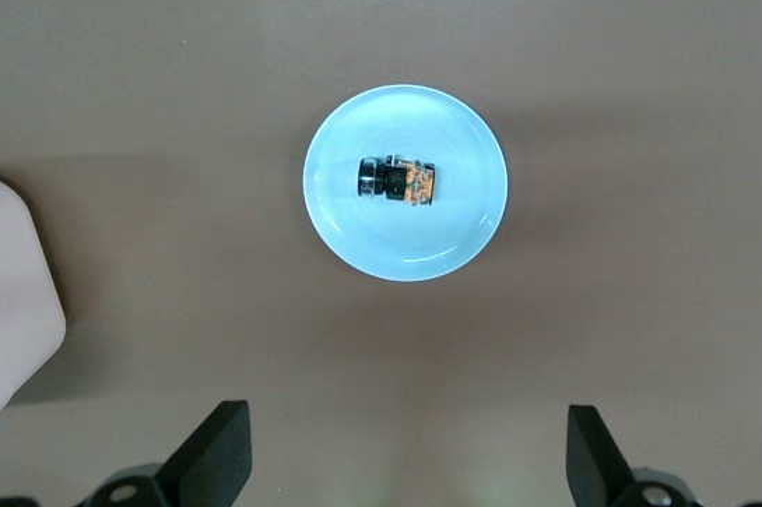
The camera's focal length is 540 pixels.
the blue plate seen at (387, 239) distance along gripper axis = 0.359 metres
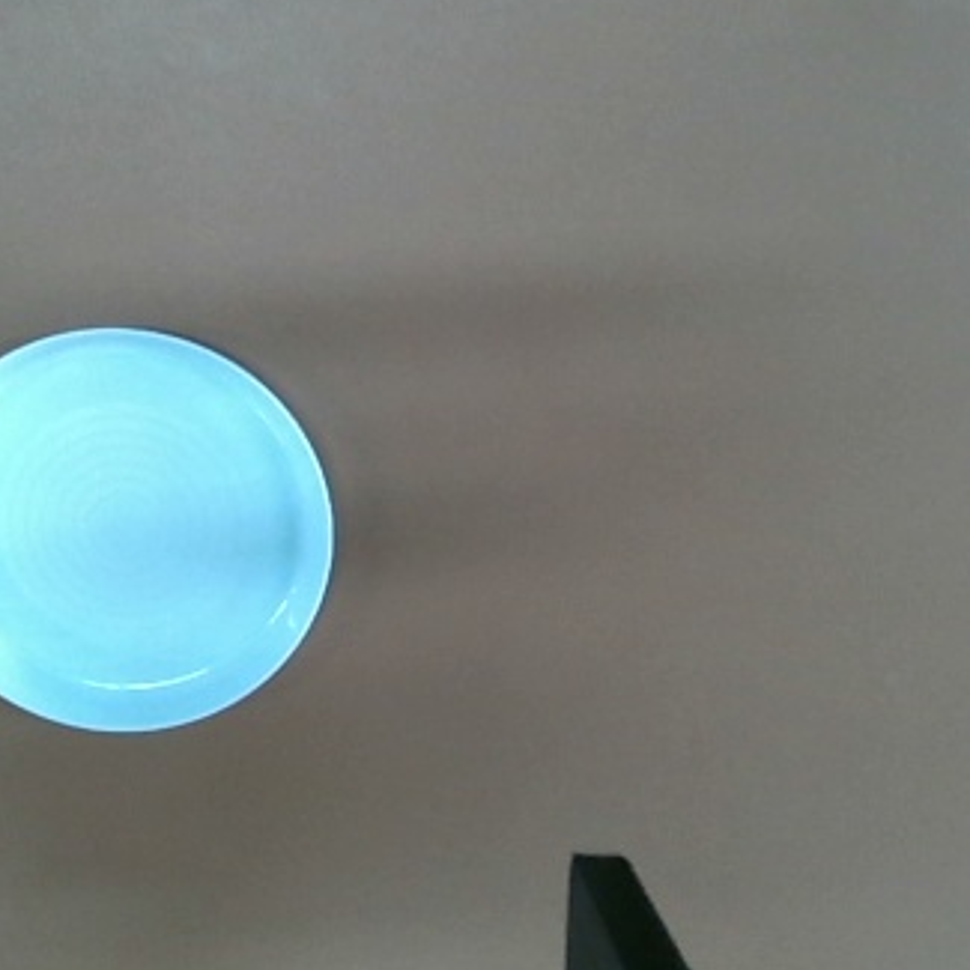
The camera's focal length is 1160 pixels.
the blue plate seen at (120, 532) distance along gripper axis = 0.349 metres
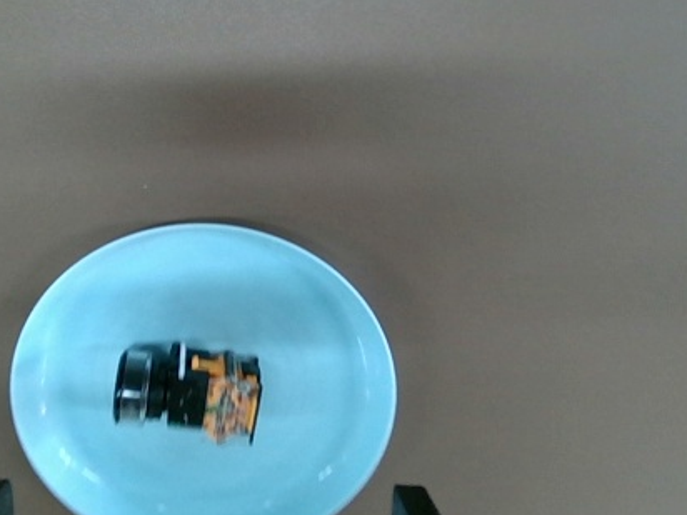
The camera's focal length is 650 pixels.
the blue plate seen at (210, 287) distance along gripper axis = 0.144 metres
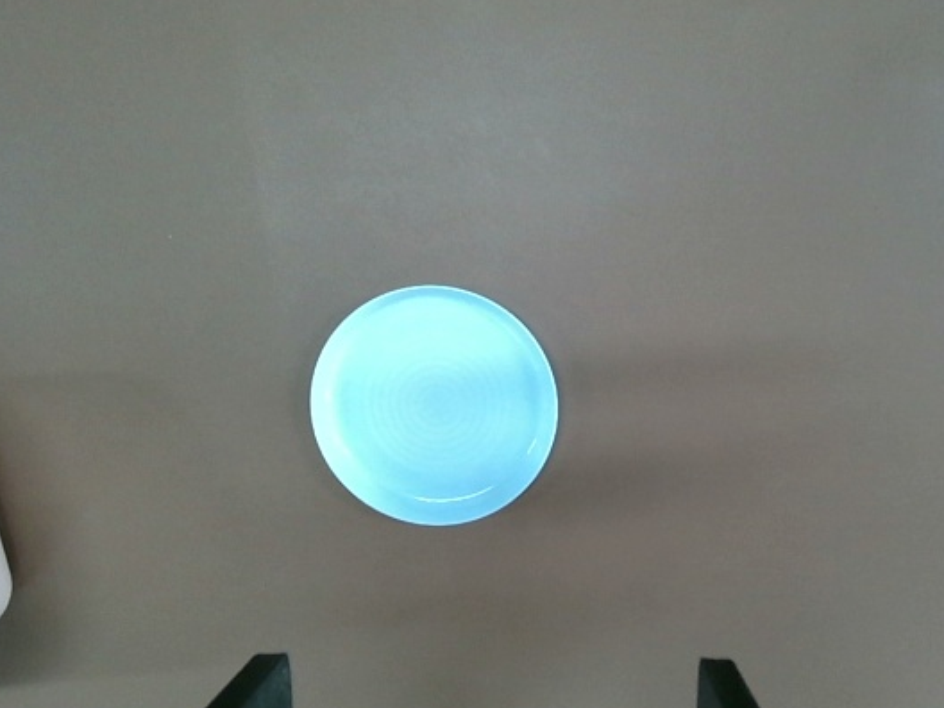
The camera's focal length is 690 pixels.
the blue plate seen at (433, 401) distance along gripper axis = 0.371 metres
